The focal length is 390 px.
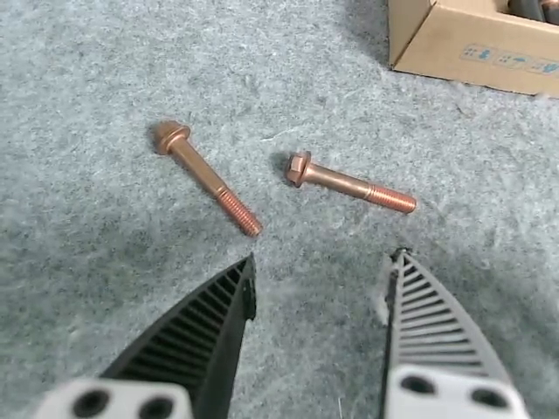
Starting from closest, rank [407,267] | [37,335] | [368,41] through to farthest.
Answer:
1. [407,267]
2. [37,335]
3. [368,41]

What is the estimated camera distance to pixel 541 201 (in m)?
0.241

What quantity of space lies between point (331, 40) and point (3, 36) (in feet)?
0.659

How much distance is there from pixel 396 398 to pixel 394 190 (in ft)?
0.531

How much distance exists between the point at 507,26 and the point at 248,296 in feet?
0.678

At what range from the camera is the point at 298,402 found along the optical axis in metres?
0.182

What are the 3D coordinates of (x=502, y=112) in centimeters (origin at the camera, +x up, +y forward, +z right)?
(6.4, 26.3, 14.8)

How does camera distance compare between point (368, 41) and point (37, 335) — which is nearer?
point (37, 335)

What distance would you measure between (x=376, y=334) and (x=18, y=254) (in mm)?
178

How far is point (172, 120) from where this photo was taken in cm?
22.6

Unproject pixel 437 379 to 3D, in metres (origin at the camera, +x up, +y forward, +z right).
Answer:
(-0.033, 0.077, 0.031)

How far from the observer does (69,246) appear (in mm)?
192

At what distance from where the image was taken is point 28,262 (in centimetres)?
18.7

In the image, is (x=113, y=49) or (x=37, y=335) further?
(x=113, y=49)

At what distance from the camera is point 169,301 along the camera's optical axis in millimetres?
190

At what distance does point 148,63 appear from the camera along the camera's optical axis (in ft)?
0.781

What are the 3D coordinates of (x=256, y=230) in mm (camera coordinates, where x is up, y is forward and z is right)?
(-11, 203, -12)

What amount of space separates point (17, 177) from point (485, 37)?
26.4cm

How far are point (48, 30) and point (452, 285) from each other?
0.276 metres

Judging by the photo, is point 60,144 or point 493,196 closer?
point 60,144

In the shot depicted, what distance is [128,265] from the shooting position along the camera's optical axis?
0.193 m

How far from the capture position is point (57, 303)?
7.19 inches

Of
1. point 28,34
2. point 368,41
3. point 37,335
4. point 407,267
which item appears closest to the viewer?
point 407,267
